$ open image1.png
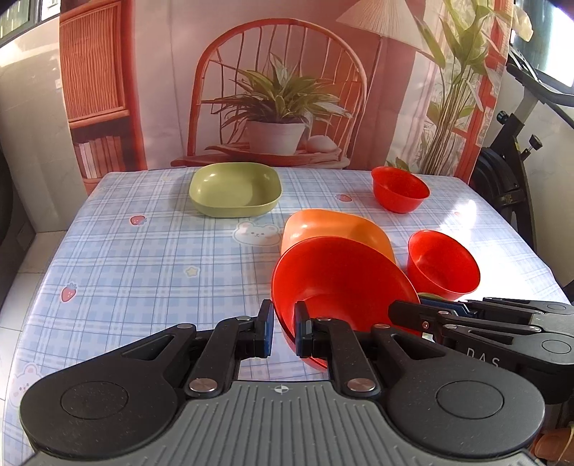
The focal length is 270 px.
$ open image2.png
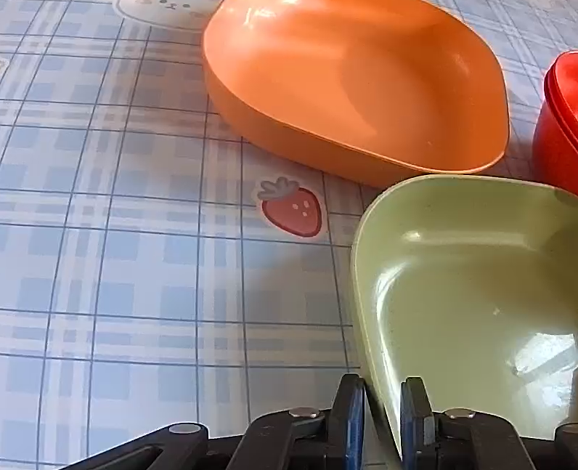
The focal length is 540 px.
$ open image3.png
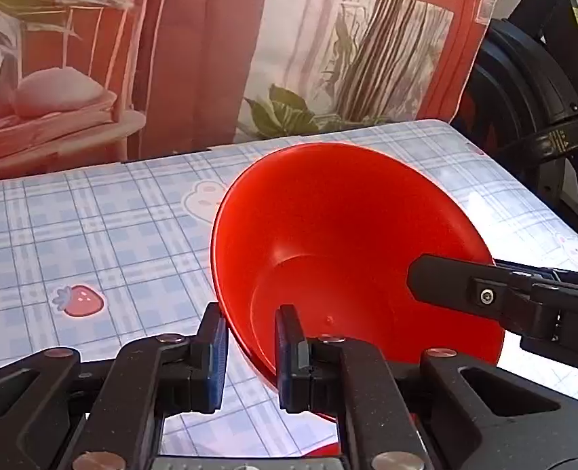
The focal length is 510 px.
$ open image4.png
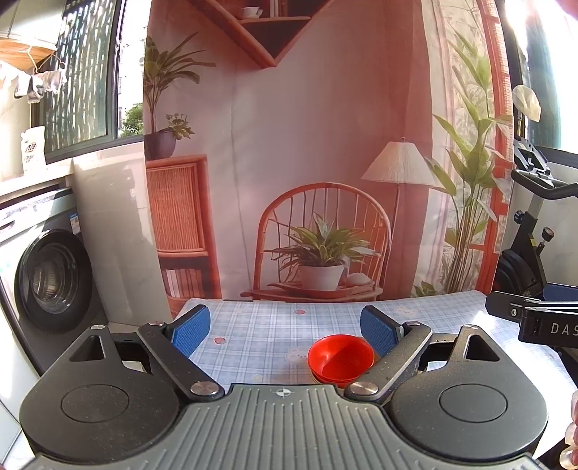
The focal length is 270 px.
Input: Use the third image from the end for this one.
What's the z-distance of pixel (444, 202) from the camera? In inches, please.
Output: 7.8
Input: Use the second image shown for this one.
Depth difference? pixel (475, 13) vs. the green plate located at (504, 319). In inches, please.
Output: 6.9
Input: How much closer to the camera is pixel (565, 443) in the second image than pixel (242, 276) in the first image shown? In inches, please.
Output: 9.5
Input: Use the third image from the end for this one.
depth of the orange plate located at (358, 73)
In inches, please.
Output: 11.1
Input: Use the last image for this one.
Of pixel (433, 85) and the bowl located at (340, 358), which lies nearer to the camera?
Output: bowl located at (340, 358)
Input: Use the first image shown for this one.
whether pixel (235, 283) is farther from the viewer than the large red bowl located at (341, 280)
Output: yes
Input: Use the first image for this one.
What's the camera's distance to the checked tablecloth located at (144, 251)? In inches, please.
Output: 13.1
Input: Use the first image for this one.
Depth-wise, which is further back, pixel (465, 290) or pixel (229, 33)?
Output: pixel (229, 33)
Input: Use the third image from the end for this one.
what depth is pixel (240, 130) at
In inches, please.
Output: 8.6
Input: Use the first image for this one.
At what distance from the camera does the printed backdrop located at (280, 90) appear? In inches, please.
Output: 21.0
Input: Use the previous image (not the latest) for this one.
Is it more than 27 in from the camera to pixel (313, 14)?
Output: no
